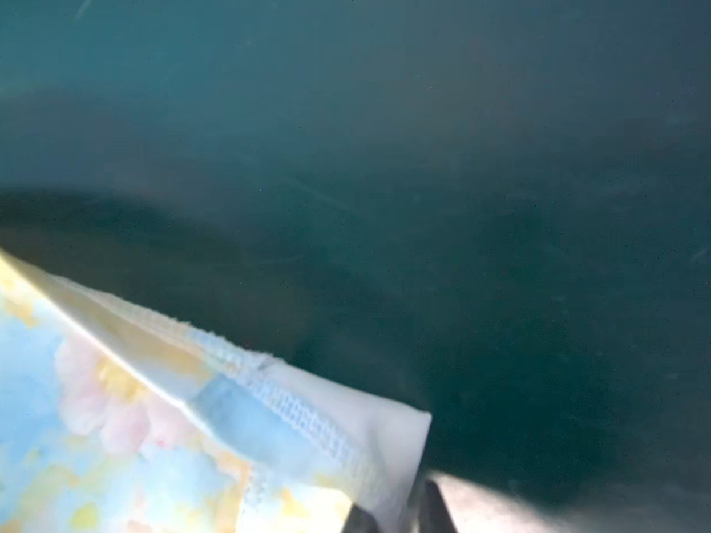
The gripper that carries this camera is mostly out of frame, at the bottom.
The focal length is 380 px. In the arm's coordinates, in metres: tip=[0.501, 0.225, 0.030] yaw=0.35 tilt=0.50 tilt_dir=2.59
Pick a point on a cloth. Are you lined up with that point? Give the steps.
Cloth: at (103, 479)
Where the gripper would land: (400, 477)
Offset right in the picture ≈ -0.085 m
Offset up in the picture ≈ -0.003 m
Picture right, in the arm's axes = (cos(yaw), sin(yaw)) = (cos(0.35), sin(0.35)) = (0.939, 0.343)
Picture up, in the arm's axes = (-sin(yaw), cos(yaw)) = (-0.343, 0.939)
Move = offset right * picture right + offset up * picture up = -0.085 * (0.939, 0.343) + (-0.003) * (-0.343, 0.939) = (-0.079, -0.032) m
Target = tip + move = (0.501, 0.225) + (-0.079, -0.032) = (0.422, 0.193) m
Length of the move = sqrt((-0.079)^2 + (-0.032)^2) = 0.085 m
Lined up (within 0.02 m)? 0.085 >= 0.02, so no
